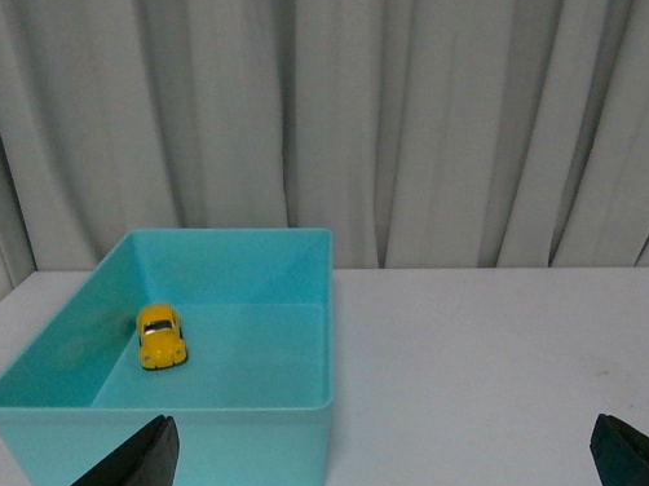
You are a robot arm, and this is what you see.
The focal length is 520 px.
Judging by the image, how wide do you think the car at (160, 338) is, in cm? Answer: ~4.0cm
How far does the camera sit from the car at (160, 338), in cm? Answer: ~51.7cm
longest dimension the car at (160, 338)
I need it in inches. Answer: ~2.7in
